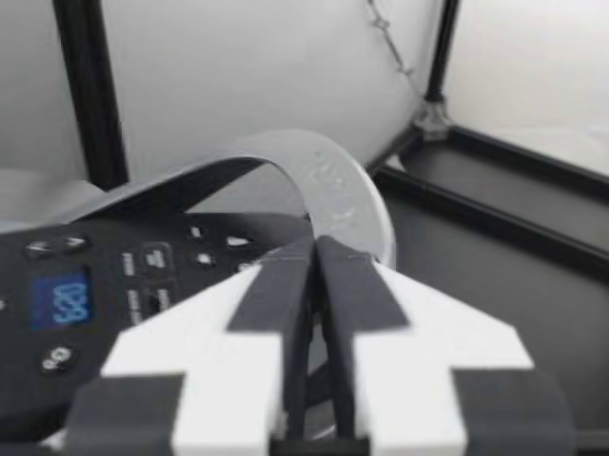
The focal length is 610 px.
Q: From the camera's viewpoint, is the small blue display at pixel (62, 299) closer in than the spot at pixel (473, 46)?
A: Yes.
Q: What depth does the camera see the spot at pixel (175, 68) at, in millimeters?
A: Roughly 443 mm.
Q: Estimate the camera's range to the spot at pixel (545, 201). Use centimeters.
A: About 77.6 cm from the camera.
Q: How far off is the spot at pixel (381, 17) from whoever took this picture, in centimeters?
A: I'd say 68.1 cm.
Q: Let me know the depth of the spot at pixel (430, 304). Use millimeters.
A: The camera is 79 mm from the spot at pixel (430, 304).
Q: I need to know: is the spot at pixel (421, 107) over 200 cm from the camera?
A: No.
